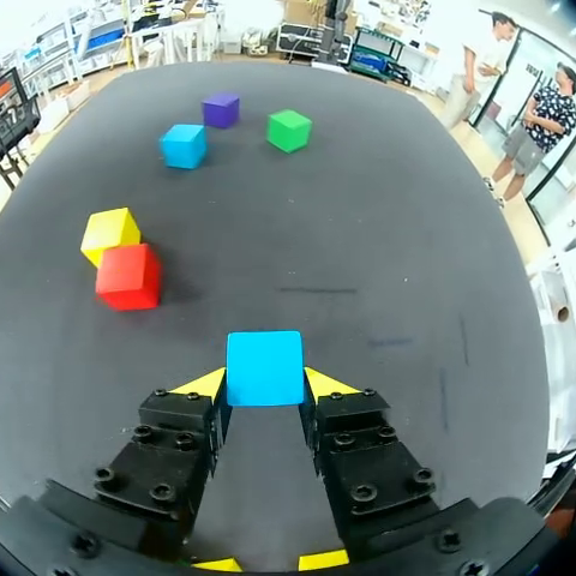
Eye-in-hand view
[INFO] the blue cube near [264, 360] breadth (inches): 1.2
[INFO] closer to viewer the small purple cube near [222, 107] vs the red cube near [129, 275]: red cube
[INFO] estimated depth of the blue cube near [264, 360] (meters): 0.098
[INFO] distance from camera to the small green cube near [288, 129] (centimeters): 20.4
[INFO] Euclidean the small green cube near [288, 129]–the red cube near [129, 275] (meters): 0.184
